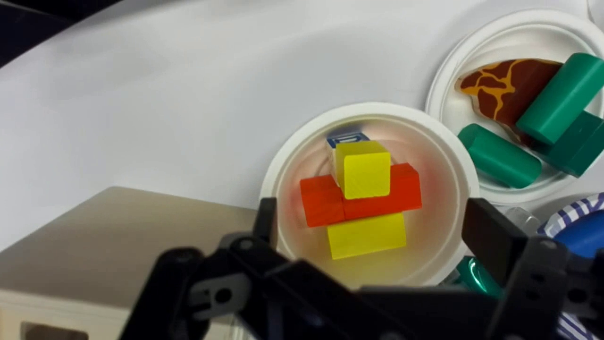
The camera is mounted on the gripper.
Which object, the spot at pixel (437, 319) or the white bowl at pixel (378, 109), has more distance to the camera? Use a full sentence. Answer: Between the spot at pixel (437, 319) and the white bowl at pixel (378, 109), the one lying at greater depth is the white bowl at pixel (378, 109).
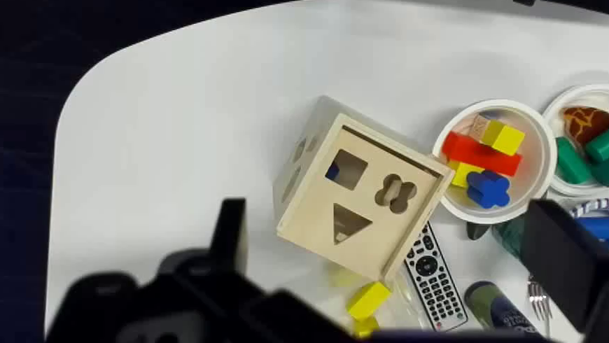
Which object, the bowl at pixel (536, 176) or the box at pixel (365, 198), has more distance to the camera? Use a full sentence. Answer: Between the bowl at pixel (536, 176) and the box at pixel (365, 198), the one lying at greater depth is the bowl.
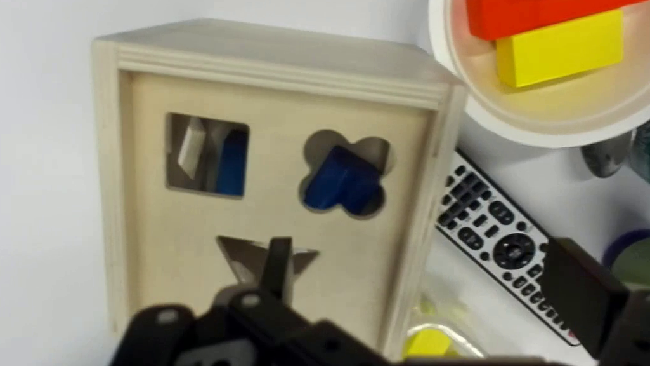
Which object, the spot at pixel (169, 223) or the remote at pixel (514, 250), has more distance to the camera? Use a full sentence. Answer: Between the spot at pixel (169, 223) and the remote at pixel (514, 250), the one lying at greater depth is the remote at pixel (514, 250).
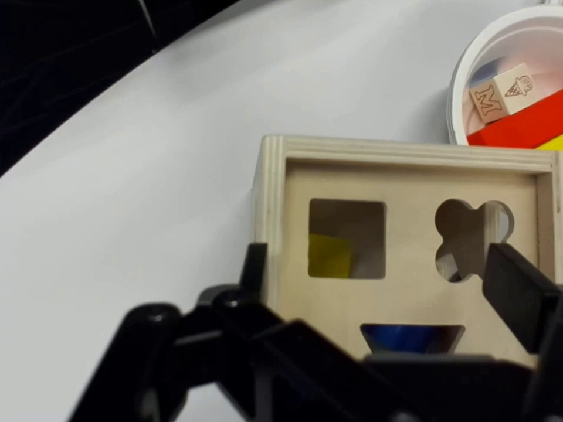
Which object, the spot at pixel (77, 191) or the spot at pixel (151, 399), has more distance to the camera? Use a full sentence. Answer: Between the spot at pixel (77, 191) and the spot at pixel (151, 399), the one lying at greater depth is the spot at pixel (77, 191).
